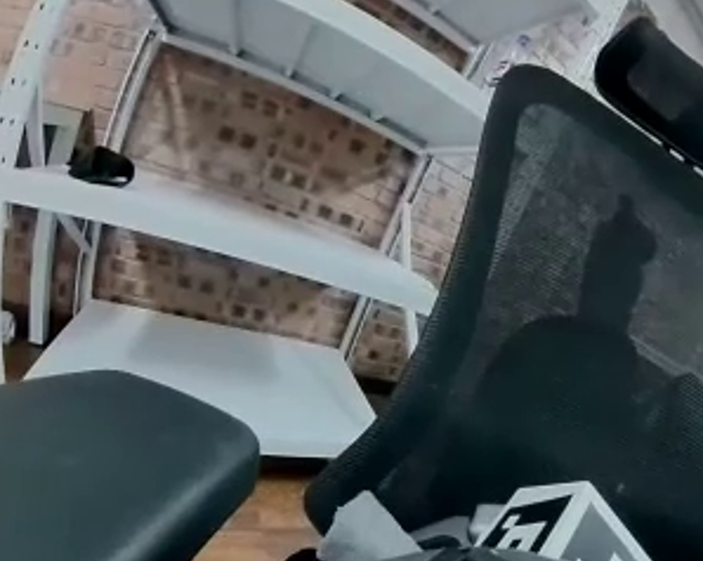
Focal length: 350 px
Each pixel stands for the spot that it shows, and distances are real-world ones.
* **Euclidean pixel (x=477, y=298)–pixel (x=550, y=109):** 23.5 centimetres.
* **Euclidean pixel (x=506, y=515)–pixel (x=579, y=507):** 5.2 centimetres.
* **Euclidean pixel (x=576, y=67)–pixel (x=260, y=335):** 175.8 centimetres.
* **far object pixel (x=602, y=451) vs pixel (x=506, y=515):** Pixel (x=602, y=451).
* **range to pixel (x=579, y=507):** 10.2 centimetres.
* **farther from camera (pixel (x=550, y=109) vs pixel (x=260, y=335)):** Pixel (x=260, y=335).
